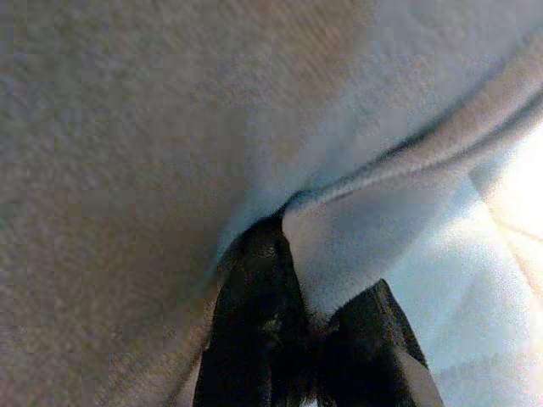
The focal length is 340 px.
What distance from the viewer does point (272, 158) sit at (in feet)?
0.198

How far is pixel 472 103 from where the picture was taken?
65mm

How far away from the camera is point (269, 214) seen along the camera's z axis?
70mm

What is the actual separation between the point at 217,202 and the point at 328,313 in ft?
0.094

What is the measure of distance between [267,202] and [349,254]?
0.018 m

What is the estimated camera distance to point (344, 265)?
64 millimetres

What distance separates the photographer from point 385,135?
0.063 m

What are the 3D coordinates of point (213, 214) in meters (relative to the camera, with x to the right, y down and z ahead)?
(-0.010, 0.002, 0.063)

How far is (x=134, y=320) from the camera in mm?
65

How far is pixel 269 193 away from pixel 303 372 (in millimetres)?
33

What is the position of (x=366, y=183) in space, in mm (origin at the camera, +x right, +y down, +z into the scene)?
(18, -3, 66)

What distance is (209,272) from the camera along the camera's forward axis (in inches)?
2.79

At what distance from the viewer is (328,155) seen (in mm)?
63

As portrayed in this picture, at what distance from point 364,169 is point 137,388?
64mm

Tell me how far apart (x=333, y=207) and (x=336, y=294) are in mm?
16

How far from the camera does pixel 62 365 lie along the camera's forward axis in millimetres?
60

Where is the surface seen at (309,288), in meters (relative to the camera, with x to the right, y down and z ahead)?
(0.007, 0.016, 0.063)

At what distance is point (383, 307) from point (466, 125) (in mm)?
37
